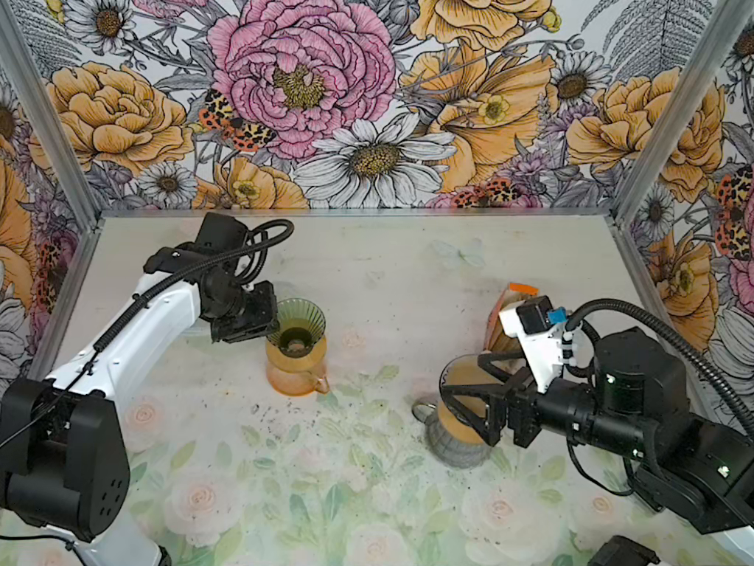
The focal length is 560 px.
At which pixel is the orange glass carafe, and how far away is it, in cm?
(294, 384), 96.0 cm
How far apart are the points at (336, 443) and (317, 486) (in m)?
0.074
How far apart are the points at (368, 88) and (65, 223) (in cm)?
69.8
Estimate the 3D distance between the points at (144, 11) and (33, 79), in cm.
24.9
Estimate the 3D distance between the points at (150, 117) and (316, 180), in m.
0.360
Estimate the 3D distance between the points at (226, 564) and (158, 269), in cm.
44.9
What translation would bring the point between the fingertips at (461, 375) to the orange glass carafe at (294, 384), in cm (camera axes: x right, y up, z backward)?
-22.0, -7.3, -29.4
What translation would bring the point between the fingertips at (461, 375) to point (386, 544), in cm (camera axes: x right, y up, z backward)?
-7.6, -27.3, -14.3
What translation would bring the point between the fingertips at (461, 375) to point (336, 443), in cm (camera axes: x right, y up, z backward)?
-14.8, -15.9, -24.2
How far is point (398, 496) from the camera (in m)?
0.853
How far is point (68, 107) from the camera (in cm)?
107.9
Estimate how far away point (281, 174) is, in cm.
121.2
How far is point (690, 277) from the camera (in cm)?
106.3
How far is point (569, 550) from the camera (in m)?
0.808
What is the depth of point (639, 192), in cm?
122.3
